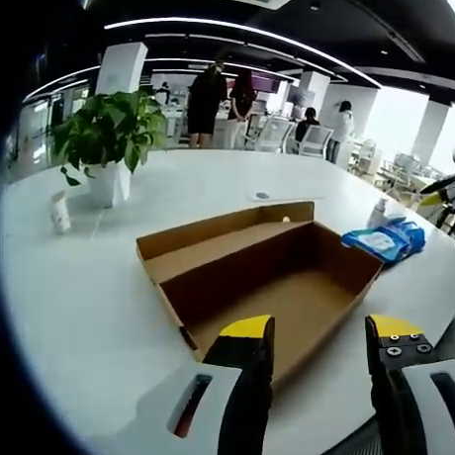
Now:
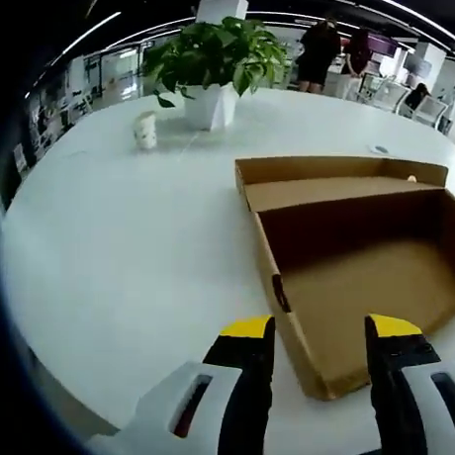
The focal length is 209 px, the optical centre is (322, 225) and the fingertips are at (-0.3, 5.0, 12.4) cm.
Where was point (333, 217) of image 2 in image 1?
[221, 272]
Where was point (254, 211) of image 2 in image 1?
[156, 283]
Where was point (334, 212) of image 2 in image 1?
[220, 268]
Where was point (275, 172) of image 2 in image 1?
[169, 243]
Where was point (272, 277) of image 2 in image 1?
[179, 328]
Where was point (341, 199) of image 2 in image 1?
[226, 255]
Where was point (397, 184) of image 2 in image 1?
[273, 228]
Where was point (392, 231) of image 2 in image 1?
[277, 269]
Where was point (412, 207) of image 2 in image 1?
[290, 244]
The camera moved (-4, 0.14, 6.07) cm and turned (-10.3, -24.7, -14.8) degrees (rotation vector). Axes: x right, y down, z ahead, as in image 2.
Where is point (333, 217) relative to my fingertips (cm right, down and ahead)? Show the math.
Match in image 1: (221, 272)
Lens distortion: too large to triangulate
Depth by eye ≈ 23.4 cm
Right of the camera = (x − centre x) × depth / focal length = (333 − 322) × 23.4 / 209 = 1.2 cm
Down from the camera = (y − centre y) × depth / focal length = (217 − 225) × 23.4 / 209 = -0.9 cm
From the fingertips = (right, down, depth) − fingertips = (1.2, -0.9, 23.4) − (-0.3, 5.0, 12.4) = (1.5, -5.9, 11.0) cm
Between the fingers? no
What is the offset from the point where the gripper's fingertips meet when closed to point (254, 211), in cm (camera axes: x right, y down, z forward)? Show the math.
Match in image 1: (156, 283)
Lens distortion: too large to triangulate
Depth by eye ≈ 17.5 cm
Right of the camera ≈ -5.9 cm
Down from the camera ≈ -1.2 cm
From the fingertips = (right, down, depth) − fingertips = (-5.9, -1.2, 17.5) − (-0.3, 5.0, 12.4) = (-5.6, -6.2, 5.1) cm
Between the fingers? no
